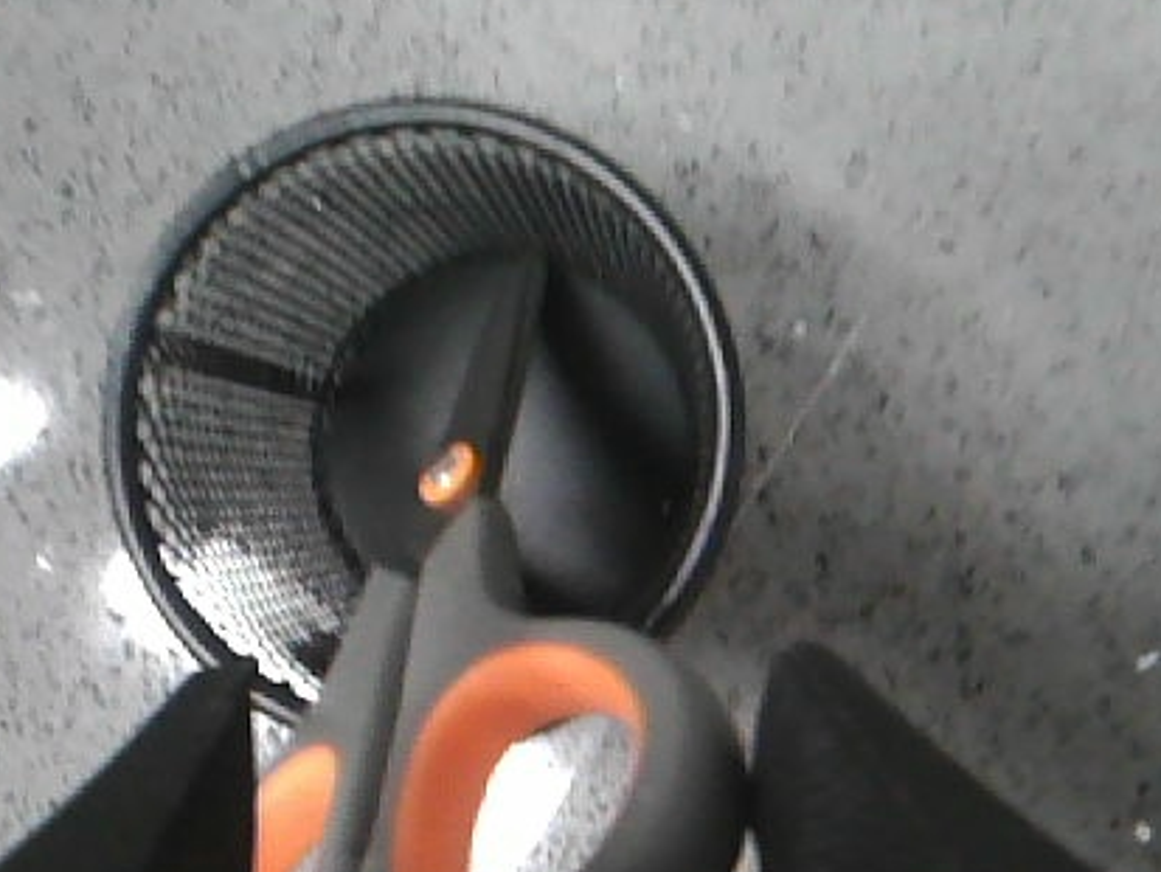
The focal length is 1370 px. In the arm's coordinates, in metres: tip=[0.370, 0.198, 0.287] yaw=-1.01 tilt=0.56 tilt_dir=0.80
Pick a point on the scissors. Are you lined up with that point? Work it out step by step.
Scissors: pixel (442, 673)
Spot straight below the gripper: (544, 744)
Gap right in the picture ~ -0.012 m
Gap up in the picture ~ 0.006 m
Picture right, in the arm's axes = (cos(yaw), sin(yaw)) = (cos(-1.01), sin(-1.01)) = (0.532, -0.847)
Picture up, in the arm's axes = (-sin(yaw), cos(yaw)) = (0.847, 0.532)
Move = gap right * picture right + gap up * picture up = -0.012 * (0.532, -0.847) + 0.006 * (0.847, 0.532) = (-0.001, 0.013) m
Goal = tip + move = (0.370, 0.198) + (-0.001, 0.013) = (0.369, 0.211) m
Length of the move = sqrt((-0.001)**2 + 0.013**2) = 0.013 m
Lined up (within 0.02 m)? 0.013 < 0.02, so yes
